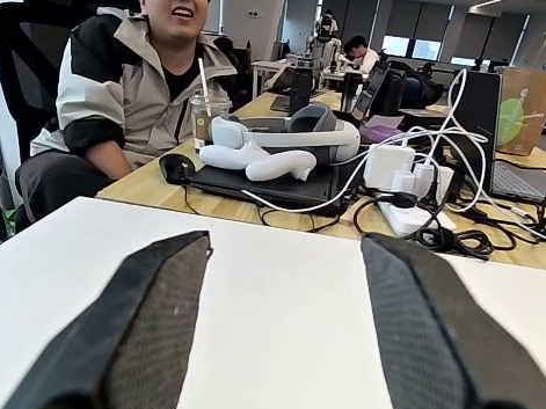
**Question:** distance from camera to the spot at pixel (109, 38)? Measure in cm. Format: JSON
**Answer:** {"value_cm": 93.1}

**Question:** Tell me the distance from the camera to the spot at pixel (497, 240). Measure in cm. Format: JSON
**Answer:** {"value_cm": 57.2}

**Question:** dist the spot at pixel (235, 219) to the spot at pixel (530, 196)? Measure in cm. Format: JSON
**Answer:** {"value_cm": 66.1}

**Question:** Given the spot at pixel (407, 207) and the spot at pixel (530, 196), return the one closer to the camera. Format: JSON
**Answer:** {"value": "spot at pixel (407, 207)"}

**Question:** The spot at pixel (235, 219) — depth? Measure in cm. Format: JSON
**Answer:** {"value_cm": 55.9}

